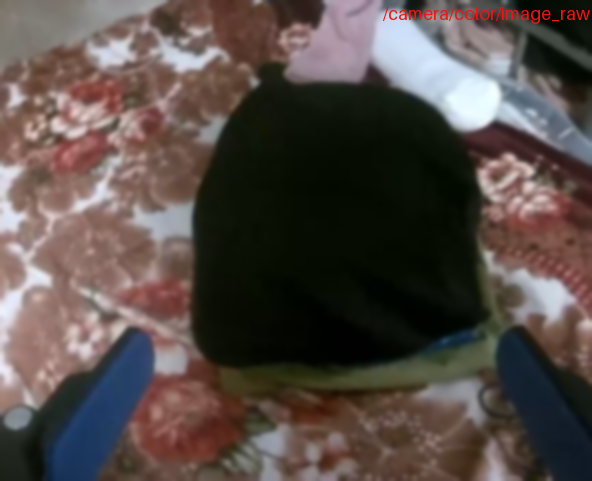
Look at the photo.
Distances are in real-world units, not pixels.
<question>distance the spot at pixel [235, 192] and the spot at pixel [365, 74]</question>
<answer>Around 60.6 cm, point to point.</answer>
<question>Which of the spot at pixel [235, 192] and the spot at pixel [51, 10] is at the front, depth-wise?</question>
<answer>The spot at pixel [235, 192] is in front.</answer>
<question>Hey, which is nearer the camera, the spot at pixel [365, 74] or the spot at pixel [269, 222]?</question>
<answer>The spot at pixel [269, 222], I think.</answer>
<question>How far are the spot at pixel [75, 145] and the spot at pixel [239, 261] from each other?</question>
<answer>65.5 cm or so.</answer>
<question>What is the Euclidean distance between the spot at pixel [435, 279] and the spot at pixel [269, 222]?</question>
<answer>Around 13.0 cm.</answer>
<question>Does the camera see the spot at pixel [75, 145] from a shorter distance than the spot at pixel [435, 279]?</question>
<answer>no</answer>
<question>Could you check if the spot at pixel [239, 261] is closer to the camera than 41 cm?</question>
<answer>yes</answer>
